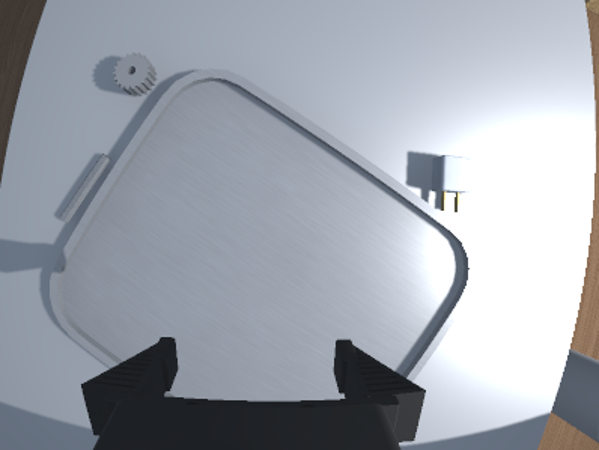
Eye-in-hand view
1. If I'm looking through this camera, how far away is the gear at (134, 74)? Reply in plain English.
Maybe 28.1 centimeters.
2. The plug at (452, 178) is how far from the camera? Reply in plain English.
Close to 30.3 centimeters.
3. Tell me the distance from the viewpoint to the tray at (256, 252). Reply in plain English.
The camera is 31.2 centimeters from the tray at (256, 252).
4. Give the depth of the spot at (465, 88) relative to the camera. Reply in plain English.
It's roughly 32.7 centimeters from the lens.
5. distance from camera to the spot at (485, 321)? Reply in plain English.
Estimated at 33.5 centimeters.
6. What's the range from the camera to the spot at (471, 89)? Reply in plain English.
Approximately 32.7 centimeters.
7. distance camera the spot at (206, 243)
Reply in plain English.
Roughly 30.8 centimeters.
